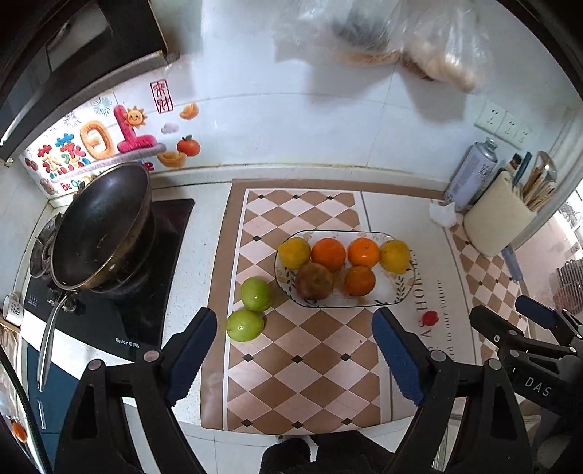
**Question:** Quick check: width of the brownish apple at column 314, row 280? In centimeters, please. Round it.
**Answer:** 6 cm

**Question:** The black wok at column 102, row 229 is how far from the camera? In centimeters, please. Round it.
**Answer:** 39 cm

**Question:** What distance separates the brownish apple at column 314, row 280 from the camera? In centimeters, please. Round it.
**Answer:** 35 cm

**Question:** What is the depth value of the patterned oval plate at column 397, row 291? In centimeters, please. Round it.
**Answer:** 39 cm

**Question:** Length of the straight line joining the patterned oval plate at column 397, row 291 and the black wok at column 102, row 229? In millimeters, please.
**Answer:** 670 mm

